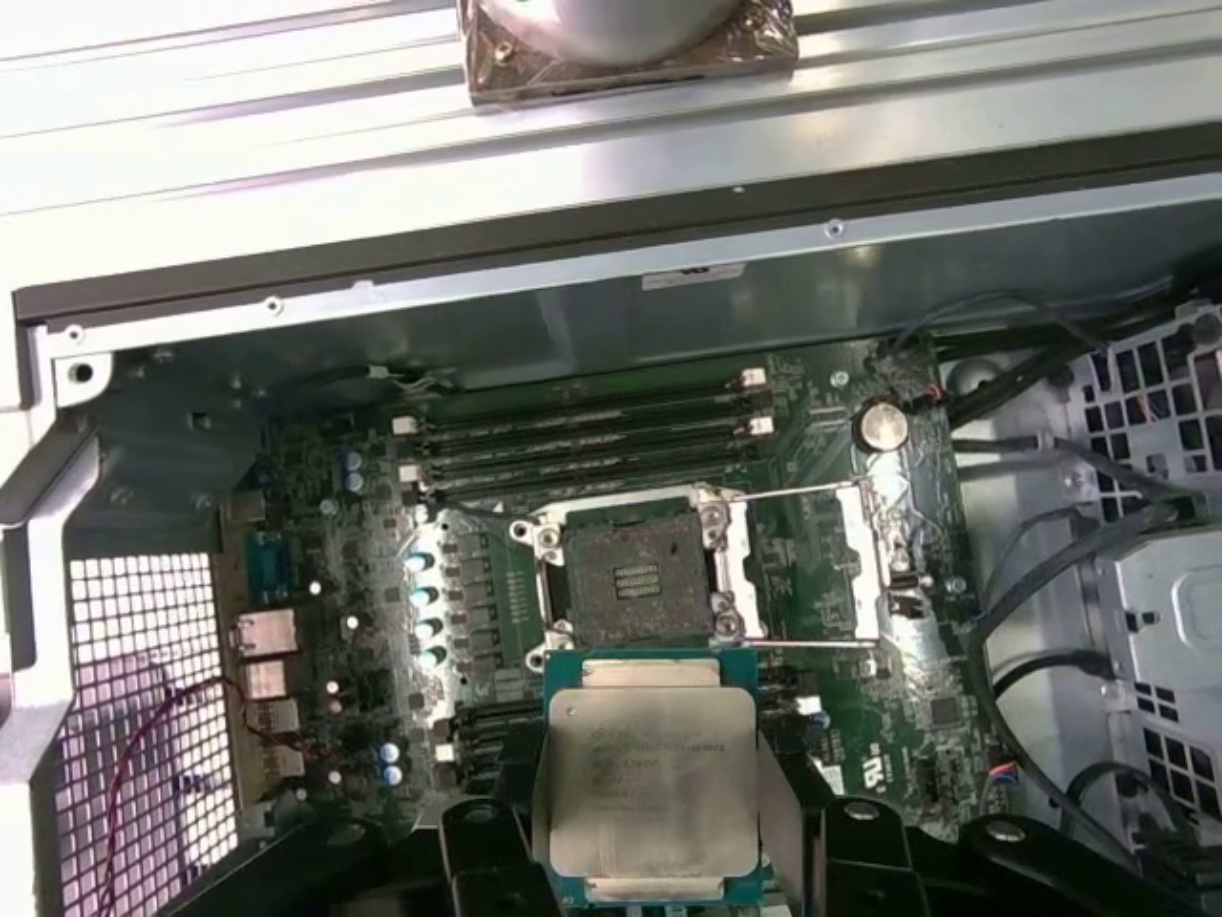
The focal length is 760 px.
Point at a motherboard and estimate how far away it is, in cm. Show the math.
Position in the image: (447, 535)
Opposite edges: (242, 653), (970, 582)
Span in the image = √((970 - 242)² + (653 - 582)²) = 731 px
Physical span ≈ 30.0 cm
Distance from the camera = focal length × physical span / span in the image = 760 × 30.0 / 731 = 31.2 cm
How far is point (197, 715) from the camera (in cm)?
27.0
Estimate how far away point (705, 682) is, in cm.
16.0
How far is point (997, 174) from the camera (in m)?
0.182
